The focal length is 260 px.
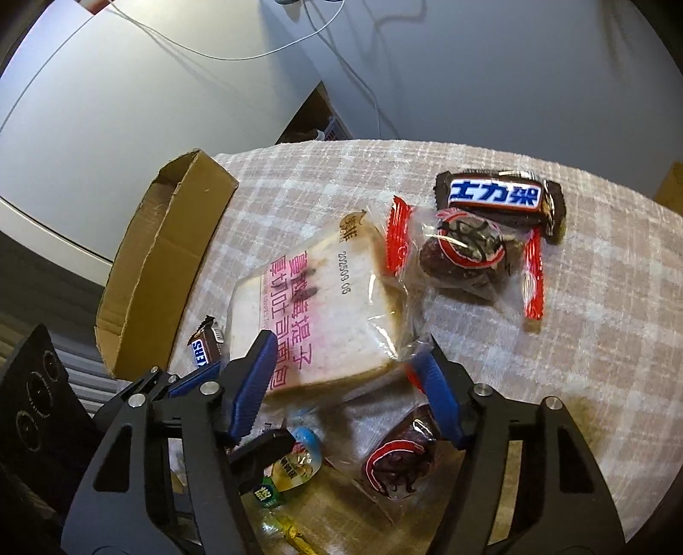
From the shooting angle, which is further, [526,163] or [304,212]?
[304,212]

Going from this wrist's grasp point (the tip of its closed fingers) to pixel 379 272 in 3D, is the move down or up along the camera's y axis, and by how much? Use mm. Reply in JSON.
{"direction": "up", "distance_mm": 35}

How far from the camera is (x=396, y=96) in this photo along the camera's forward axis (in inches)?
21.57

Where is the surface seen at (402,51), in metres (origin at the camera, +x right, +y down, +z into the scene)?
(0.130, -0.471, 0.410)

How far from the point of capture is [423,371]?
93 mm

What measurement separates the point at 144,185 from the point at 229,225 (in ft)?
0.790

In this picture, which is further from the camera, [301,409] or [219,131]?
[219,131]

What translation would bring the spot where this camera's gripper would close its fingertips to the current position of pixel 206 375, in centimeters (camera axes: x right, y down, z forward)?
(-8.3, 2.7, 0.6)

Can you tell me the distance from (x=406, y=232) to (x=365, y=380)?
0.077 metres

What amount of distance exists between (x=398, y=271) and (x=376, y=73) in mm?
608

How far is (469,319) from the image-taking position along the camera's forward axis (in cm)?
12.3

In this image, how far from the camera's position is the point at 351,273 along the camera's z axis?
0.120 meters

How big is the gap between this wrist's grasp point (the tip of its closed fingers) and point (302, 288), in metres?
0.034

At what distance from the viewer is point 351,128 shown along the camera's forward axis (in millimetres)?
737

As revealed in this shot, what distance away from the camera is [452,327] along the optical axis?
126 millimetres

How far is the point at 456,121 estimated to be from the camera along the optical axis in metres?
0.538

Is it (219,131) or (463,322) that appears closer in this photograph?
(463,322)

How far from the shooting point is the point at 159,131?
0.317 m

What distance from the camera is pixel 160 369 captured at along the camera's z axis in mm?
146

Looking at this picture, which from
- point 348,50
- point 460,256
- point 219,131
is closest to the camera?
point 460,256

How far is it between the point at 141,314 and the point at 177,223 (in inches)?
3.75

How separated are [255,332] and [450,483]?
0.134 metres

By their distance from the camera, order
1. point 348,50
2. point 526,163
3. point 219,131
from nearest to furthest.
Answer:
point 526,163, point 219,131, point 348,50

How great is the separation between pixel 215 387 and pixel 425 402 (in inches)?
3.94

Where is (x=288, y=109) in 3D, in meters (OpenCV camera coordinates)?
(-0.127, -0.377, 0.527)

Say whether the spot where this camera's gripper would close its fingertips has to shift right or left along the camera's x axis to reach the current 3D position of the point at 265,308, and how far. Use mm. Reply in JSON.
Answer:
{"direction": "left", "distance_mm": 43}

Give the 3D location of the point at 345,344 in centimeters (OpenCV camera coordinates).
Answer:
(0.1, 3.1, 10.7)
